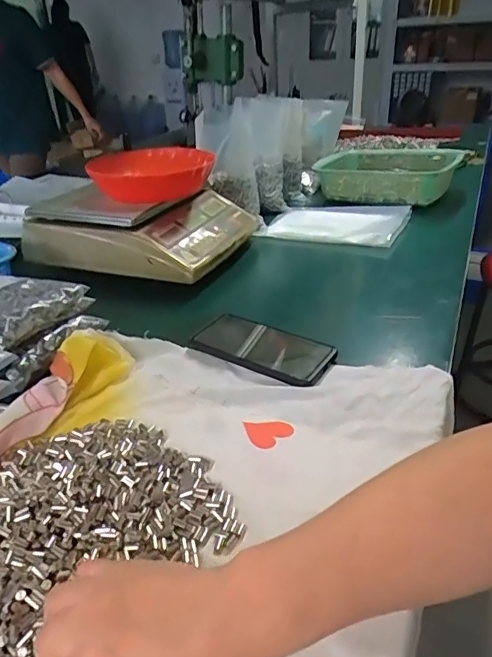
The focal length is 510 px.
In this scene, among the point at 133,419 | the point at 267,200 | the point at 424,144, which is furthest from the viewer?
the point at 424,144

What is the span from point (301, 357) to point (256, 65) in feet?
4.883

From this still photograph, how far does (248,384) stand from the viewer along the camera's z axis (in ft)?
1.772

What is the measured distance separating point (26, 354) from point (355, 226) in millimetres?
609

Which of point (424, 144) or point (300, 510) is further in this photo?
point (424, 144)

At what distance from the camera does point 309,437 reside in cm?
46.4

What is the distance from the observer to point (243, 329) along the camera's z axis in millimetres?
613

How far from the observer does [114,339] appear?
566 millimetres

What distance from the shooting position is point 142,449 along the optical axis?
454 millimetres

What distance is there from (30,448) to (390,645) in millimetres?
333

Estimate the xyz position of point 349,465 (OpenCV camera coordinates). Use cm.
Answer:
(8.8, 11.6, 43.1)

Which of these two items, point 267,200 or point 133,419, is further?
point 267,200

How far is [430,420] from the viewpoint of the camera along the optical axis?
465 mm

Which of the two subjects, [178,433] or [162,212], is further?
[162,212]

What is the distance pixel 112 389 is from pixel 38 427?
3.42 inches

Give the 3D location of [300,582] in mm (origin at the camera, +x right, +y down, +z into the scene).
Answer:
(27, 127, 254)

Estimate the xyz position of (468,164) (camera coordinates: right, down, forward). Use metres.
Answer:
(0.553, -0.406, 1.262)

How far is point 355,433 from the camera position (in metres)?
0.462

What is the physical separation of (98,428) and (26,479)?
0.091m

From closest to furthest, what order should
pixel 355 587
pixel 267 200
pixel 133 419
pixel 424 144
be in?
pixel 355 587
pixel 133 419
pixel 267 200
pixel 424 144

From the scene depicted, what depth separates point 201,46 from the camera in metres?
1.425

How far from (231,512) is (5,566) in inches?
6.22

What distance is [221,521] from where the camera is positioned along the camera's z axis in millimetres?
383
